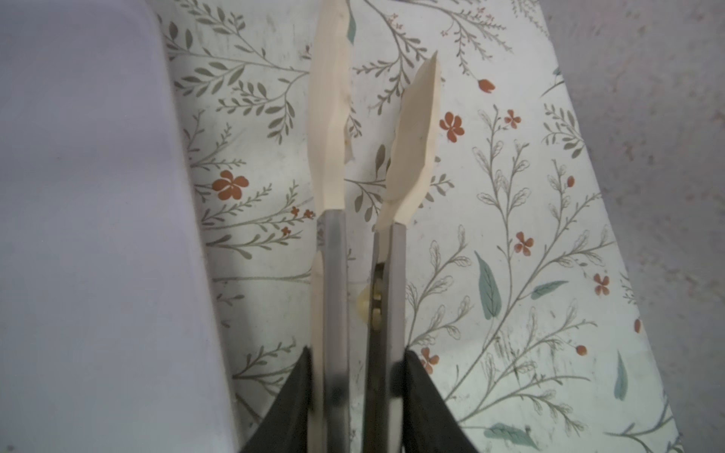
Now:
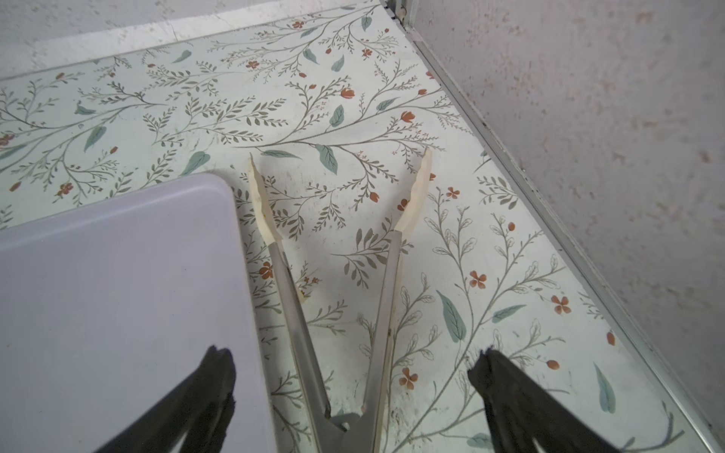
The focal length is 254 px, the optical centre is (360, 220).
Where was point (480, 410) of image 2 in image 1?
[503, 398]
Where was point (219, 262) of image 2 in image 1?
[134, 156]
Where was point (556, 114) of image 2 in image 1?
[660, 38]
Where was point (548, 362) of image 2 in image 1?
[578, 348]
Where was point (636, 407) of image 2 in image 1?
[642, 395]
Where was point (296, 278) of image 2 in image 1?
[278, 206]
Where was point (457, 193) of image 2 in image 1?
[517, 120]
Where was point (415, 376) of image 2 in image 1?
[435, 358]
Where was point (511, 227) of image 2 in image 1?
[570, 182]
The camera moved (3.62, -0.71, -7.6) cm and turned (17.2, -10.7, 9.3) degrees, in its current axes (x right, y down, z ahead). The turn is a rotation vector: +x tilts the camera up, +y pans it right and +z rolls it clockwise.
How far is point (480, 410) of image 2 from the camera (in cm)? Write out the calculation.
Same point in image 1: (503, 398)
Lens distortion: small, but non-square pixels can throw off triangulation
Depth by eye ≈ 16.4 cm
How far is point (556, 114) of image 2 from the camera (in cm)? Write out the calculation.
Same point in image 1: (660, 38)
Lens distortion: small, but non-square pixels can throw off triangulation
Depth by eye ≈ 25.0 cm
